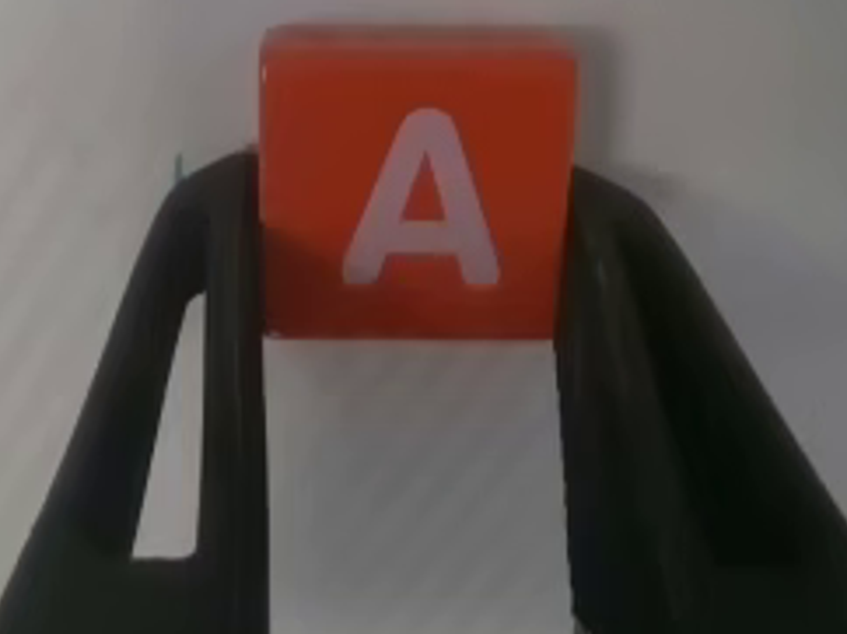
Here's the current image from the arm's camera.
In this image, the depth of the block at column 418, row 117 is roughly 11.0 centimeters.
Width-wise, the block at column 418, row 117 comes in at 3.0 centimeters.
